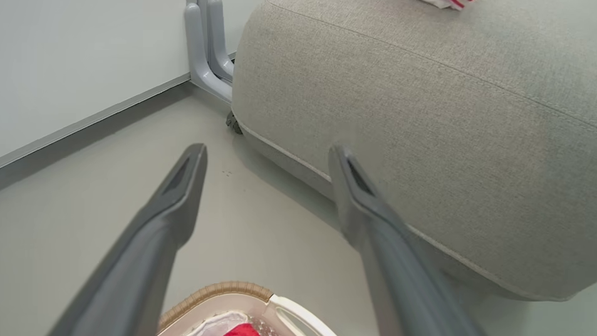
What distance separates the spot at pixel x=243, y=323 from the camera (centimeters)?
33.1 cm

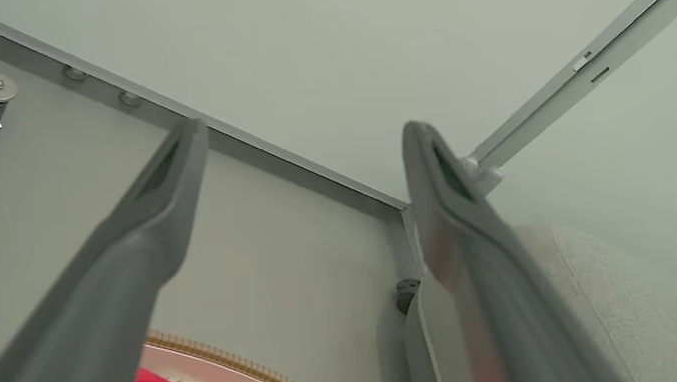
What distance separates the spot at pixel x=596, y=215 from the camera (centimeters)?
108.5 cm

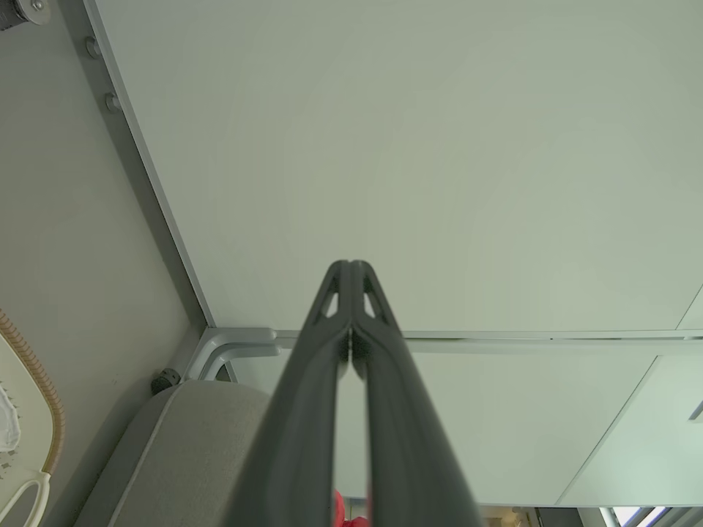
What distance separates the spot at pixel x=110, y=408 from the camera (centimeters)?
65.3 cm

